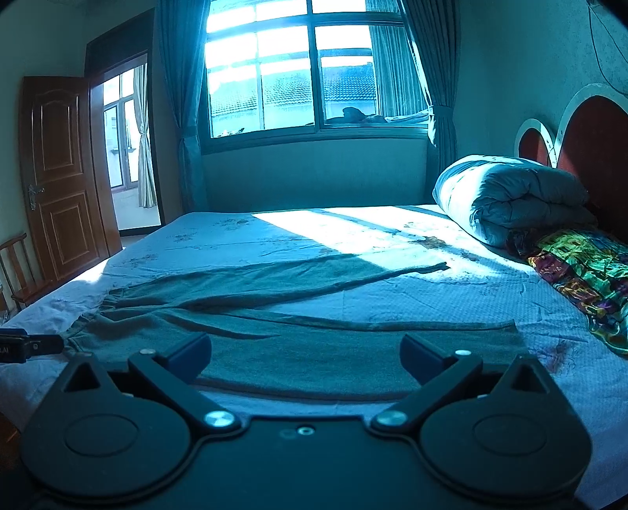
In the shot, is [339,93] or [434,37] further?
[339,93]

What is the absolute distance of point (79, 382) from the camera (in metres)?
0.062

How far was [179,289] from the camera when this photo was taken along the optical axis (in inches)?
26.22

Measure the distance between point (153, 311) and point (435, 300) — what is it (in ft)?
1.909

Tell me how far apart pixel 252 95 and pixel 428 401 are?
2292 millimetres

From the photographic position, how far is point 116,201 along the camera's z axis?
11.520 ft

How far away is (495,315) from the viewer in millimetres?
458

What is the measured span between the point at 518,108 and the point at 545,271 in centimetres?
121.0

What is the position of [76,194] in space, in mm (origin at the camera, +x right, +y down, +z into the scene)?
(-1931, -611, 1807)

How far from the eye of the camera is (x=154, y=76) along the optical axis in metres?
1.612

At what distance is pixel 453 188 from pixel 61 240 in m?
2.600

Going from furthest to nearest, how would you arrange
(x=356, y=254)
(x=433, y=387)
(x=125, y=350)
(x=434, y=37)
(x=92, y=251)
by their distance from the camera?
(x=92, y=251)
(x=434, y=37)
(x=356, y=254)
(x=125, y=350)
(x=433, y=387)

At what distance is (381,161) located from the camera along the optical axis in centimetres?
179.2

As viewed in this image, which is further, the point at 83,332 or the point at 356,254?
the point at 356,254

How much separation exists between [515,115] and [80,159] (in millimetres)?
3184

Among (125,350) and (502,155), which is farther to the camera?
(502,155)

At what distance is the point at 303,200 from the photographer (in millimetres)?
1890

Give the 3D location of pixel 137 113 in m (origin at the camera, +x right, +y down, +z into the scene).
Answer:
(-2.339, -2.119, 3.090)

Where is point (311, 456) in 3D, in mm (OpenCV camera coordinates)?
(1, 36, 47)

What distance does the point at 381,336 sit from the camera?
17.61 inches

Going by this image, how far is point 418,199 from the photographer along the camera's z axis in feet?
6.072

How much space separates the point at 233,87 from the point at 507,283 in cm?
217.0

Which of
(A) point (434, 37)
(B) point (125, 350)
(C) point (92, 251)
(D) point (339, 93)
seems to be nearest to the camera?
(B) point (125, 350)
